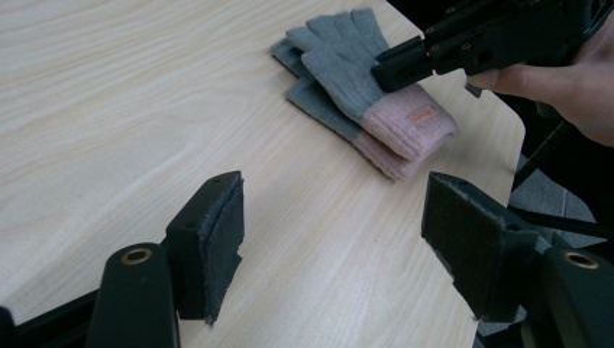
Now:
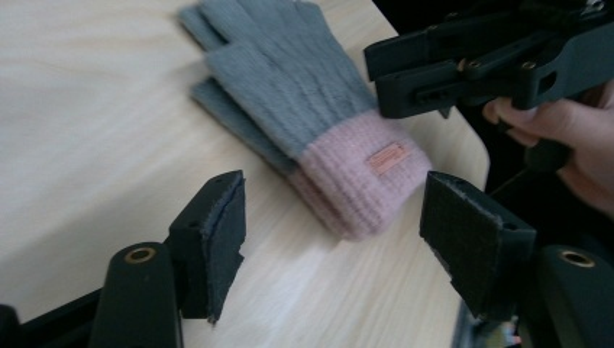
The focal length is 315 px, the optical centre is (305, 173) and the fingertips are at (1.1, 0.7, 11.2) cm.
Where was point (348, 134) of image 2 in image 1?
[393, 101]
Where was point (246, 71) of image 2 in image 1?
[328, 64]
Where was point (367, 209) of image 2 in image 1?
[410, 142]
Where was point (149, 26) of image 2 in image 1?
[258, 60]
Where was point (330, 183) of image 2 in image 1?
[383, 128]
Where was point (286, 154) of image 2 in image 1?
[352, 120]
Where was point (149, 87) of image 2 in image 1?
[264, 96]
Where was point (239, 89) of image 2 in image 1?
[324, 76]
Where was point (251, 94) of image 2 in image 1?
[331, 80]
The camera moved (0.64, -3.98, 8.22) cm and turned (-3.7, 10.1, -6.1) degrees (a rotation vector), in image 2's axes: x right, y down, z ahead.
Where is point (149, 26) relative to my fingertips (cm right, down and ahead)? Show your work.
Same point in image 1: (258, 60)
Lens distortion: small
Without the rotation = (258, 60) rotated by (3.7, -10.1, 6.1) degrees = (212, 24)
Disparity in x = 212 - 149 = 63 px
Pixels from centre = 212 - 305 = -93 px
Depth = (focal length * move right - pixels from centre * move ahead) / disparity = (315 * 0.64 - (-93) * 8.22) / 63 = (201.6 - (-764.46)) / 63 = 966.06 / 63 = 15.3 cm
Right of the camera = (x - centre x) * depth / focal length = (149 - 305) * 15.3 / 315 = -7.6 cm
Down from the camera = (y - centre y) * depth / focal length = (26 - 173) * 15.3 / 315 = -7.1 cm
From the fingertips = (right, down, depth) - fingertips = (-7.6, -7.1, 15.3) - (1.1, 0.7, 11.2) = (-8.7, -7.8, 4.1) cm
Would the fingertips close on that exact spot? no
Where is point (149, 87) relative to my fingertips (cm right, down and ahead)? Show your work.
Same point in image 1: (264, 96)
Lens distortion: small
Without the rotation = (264, 96) rotated by (3.7, -10.1, 6.1) degrees = (215, 63)
Disparity in x = 215 - 149 = 66 px
Pixels from centre = 215 - 305 = -90 px
Depth = (focal length * move right - pixels from centre * move ahead) / disparity = (315 * 0.64 - (-90) * 8.22) / 66 = (201.6 - (-739.8)) / 66 = 941.4 / 66 = 14.3 cm
Right of the camera = (x - centre x) * depth / focal length = (149 - 305) * 14.3 / 315 = -7.1 cm
Down from the camera = (y - centre y) * depth / focal length = (87 - 173) * 14.3 / 315 = -3.9 cm
From the fingertips = (right, down, depth) - fingertips = (-7.1, -3.9, 14.3) - (1.1, 0.7, 11.2) = (-8.2, -4.6, 3.1) cm
Would the fingertips close on that exact spot? no
